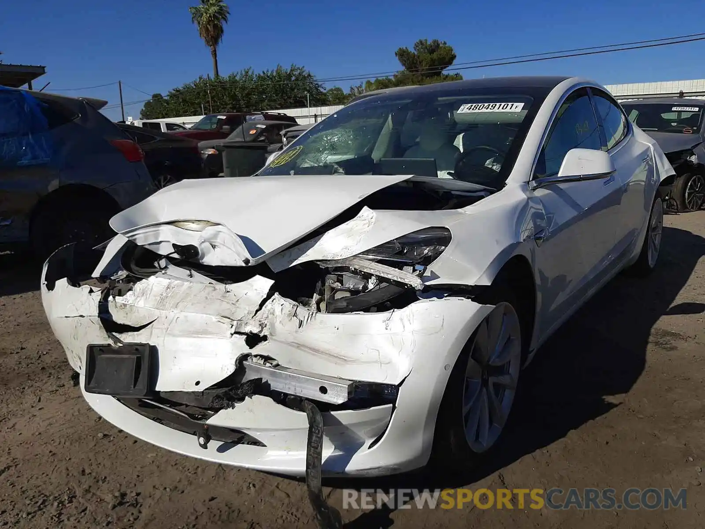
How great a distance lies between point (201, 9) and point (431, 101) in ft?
154

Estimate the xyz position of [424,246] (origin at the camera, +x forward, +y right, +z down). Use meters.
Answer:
(2.14, 0.26, -0.07)

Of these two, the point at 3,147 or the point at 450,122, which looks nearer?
the point at 450,122

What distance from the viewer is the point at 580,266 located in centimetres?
324

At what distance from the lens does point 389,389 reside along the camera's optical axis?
1.91 m

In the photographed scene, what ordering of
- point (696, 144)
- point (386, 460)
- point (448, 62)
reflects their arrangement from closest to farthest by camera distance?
point (386, 460), point (696, 144), point (448, 62)

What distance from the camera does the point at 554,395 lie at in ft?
10.1

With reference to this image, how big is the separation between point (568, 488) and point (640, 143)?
3281 millimetres

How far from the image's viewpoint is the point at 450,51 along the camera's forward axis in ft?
148

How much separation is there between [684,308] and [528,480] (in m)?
1.88

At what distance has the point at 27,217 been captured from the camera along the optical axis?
4914 millimetres

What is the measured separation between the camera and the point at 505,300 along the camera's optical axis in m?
2.37

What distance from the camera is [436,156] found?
3.17 metres

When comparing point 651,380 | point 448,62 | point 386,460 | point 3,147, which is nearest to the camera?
point 386,460

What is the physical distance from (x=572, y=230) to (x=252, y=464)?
2.01m

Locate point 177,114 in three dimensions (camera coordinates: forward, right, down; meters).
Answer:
(50.62, -15.29, -13.09)

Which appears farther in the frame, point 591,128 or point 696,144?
point 696,144

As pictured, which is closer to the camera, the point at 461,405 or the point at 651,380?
the point at 461,405

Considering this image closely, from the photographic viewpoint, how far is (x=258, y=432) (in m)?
2.05

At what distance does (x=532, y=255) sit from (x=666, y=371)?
59.5 inches

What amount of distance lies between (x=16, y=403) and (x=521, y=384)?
2.73 metres

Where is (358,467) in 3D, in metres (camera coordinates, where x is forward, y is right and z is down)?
(1.97, 0.02, 0.69)

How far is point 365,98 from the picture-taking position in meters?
4.09
